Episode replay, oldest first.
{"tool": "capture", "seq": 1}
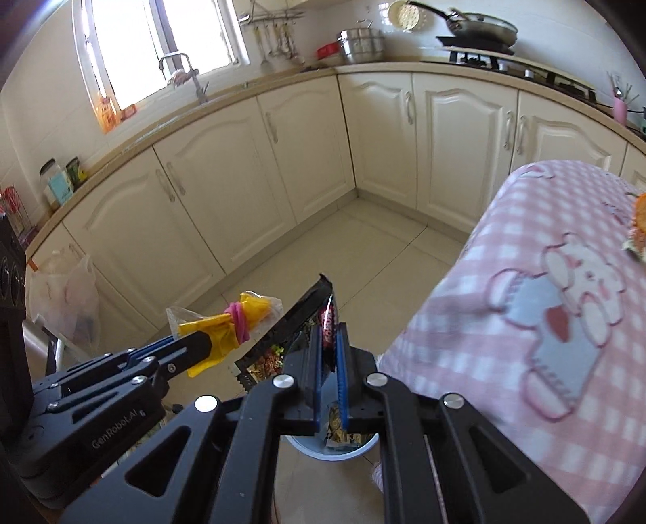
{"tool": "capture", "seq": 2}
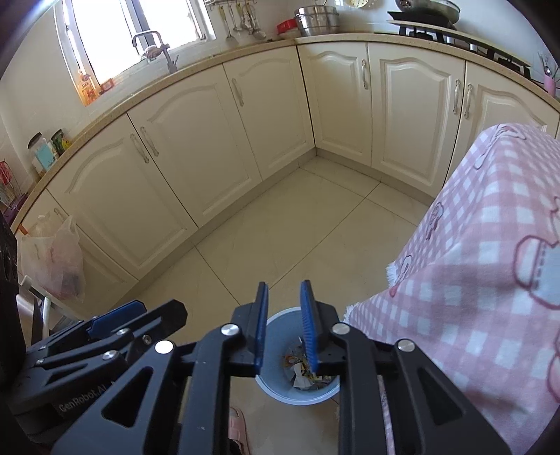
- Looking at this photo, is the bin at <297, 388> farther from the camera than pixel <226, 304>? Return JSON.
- {"answer": false}
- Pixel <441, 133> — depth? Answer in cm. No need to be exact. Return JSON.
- {"answer_cm": 60}
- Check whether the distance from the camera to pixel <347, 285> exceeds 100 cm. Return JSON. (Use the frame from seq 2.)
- {"answer": false}
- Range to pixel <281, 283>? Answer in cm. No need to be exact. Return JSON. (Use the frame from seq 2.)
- {"answer_cm": 84}
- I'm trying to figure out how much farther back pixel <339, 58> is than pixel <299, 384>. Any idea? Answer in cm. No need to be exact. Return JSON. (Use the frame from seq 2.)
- {"answer_cm": 17}
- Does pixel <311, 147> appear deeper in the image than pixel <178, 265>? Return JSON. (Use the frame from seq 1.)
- {"answer": true}
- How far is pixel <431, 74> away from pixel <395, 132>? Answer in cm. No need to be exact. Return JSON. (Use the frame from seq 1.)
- {"answer_cm": 34}
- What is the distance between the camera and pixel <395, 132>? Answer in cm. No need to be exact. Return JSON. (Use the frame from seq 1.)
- {"answer_cm": 93}
